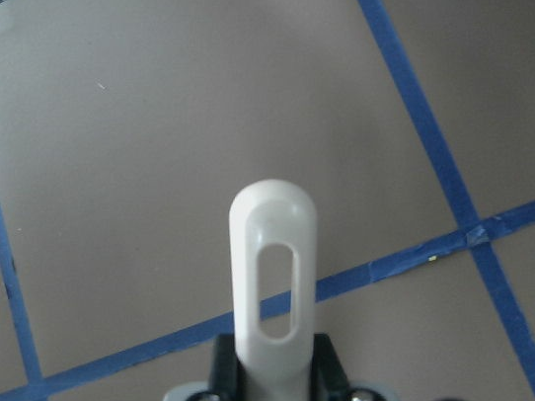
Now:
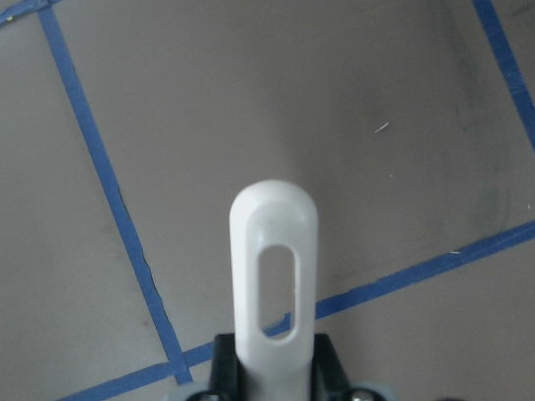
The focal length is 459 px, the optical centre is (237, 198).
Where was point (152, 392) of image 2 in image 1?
out of view
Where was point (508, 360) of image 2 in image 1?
out of view
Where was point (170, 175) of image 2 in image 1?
out of view
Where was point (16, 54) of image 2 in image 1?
[431, 303]
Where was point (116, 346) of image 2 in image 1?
out of view
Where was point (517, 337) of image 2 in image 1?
out of view
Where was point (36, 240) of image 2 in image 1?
out of view
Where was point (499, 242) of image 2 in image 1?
out of view
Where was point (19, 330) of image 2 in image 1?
out of view
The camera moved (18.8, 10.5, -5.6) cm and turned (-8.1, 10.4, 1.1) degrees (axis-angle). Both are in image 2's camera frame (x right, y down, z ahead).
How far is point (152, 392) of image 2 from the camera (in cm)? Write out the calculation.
Same point in image 1: out of view, so can't triangulate
Estimated depth ≈ 27.9 cm
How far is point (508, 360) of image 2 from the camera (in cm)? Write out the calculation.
Same point in image 1: out of view, so can't triangulate
Estimated depth ≈ 26.3 cm
